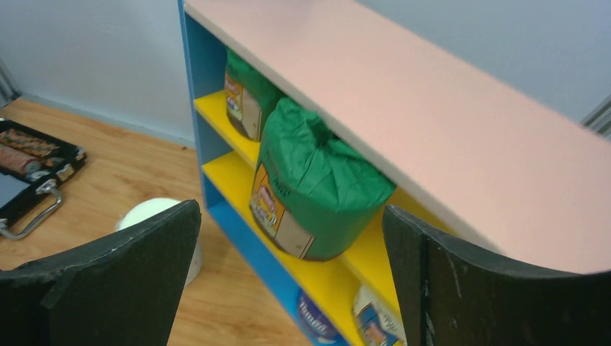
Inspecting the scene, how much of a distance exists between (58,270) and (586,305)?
9.8 cm

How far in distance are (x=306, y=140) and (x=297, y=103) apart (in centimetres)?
4.1

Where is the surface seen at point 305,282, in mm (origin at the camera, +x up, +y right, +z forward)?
(-150, 5, 414)

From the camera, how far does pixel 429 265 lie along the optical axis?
0.093 m

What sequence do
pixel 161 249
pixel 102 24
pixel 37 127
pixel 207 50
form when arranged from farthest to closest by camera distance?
pixel 37 127, pixel 102 24, pixel 207 50, pixel 161 249

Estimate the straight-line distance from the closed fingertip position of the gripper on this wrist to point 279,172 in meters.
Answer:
0.077

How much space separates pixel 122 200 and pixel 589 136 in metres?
0.704

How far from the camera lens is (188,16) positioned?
33.9cm

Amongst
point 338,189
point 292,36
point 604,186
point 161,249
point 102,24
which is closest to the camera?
point 161,249

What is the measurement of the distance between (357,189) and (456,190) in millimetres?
65

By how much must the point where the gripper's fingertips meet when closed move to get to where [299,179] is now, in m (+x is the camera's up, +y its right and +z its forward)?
(0.012, 0.004, 0.063)

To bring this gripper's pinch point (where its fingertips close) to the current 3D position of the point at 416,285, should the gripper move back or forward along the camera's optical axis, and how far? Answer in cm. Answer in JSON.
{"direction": "back", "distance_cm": 4.7}

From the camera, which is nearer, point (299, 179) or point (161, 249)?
point (161, 249)

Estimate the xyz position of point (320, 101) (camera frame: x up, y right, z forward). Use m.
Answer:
(0.053, 0.014, 0.239)

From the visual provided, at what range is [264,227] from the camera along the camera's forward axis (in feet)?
0.930

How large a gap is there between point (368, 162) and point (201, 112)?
27.0 cm

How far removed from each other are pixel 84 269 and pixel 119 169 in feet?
2.218

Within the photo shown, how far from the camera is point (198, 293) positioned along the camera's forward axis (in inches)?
20.42

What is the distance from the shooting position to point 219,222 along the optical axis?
23.71 inches

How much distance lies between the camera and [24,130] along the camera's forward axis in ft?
2.081

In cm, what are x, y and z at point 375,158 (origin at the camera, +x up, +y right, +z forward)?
(0.9, 5.1, 21.9)

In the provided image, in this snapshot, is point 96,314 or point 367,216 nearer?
point 96,314

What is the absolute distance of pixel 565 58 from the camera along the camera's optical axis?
1.480 ft

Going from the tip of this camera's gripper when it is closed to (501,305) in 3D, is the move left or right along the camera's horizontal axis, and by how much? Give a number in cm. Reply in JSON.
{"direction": "right", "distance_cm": 4.4}

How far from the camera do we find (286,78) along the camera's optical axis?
0.831 ft

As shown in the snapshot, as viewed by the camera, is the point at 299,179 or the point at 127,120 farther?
the point at 127,120

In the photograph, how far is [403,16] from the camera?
465 millimetres
